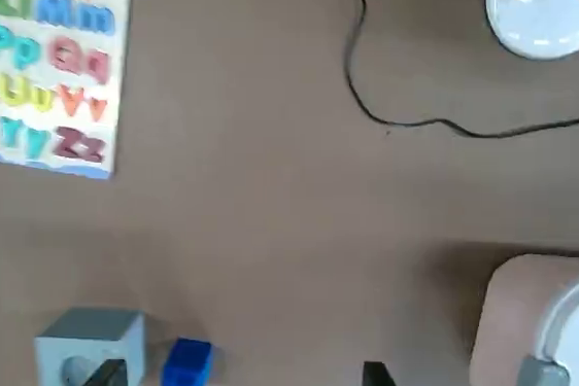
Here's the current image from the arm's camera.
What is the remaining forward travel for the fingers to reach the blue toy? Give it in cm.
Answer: roughly 27 cm
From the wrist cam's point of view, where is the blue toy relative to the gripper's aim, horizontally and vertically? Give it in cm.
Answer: 9 cm left, 14 cm down
